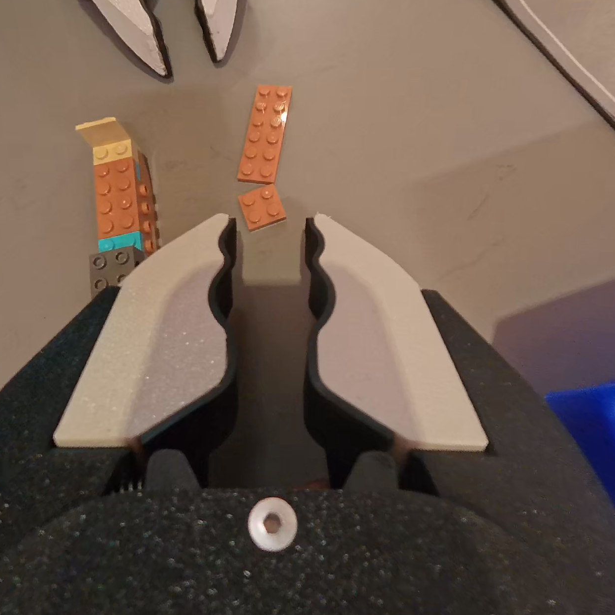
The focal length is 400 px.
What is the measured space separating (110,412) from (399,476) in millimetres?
49

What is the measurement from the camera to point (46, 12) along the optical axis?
183 mm

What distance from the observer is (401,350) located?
8.3 centimetres

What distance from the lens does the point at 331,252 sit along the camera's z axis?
0.351ft

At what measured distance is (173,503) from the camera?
2.14 inches

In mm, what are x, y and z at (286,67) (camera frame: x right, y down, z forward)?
(-10, -113, 173)

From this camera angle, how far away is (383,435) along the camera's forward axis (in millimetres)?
70

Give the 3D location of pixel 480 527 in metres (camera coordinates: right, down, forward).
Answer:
(0.021, 0.027, 0.057)

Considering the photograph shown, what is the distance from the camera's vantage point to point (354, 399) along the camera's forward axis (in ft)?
0.24

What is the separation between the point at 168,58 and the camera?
16.5 cm

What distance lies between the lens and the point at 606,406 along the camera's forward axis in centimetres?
9.8

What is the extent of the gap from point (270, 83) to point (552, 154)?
123 millimetres

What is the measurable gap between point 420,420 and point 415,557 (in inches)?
0.88

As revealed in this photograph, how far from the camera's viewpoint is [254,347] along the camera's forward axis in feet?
0.50

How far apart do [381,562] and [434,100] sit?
0.17 meters

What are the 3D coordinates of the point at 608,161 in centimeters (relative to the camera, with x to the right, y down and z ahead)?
(11.7, -5.9, 16.1)
